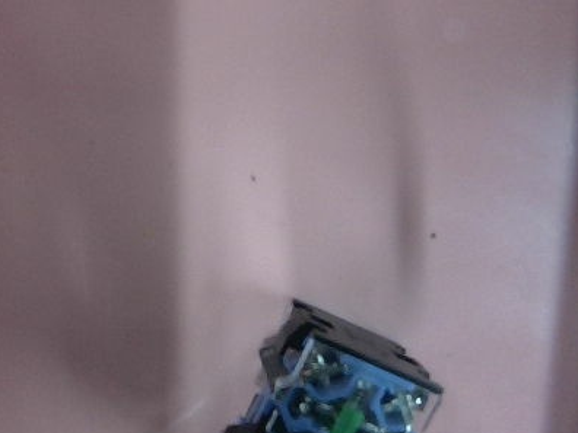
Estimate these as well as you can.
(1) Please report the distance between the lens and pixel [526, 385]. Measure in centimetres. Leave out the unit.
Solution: 18.4
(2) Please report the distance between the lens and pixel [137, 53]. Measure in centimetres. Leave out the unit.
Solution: 15.6
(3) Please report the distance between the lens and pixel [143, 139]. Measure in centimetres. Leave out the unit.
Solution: 15.9
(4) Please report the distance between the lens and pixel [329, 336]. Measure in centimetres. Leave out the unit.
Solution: 15.2
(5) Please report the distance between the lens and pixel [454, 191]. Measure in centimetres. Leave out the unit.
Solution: 17.2
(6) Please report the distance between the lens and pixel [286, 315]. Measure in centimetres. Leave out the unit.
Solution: 17.2
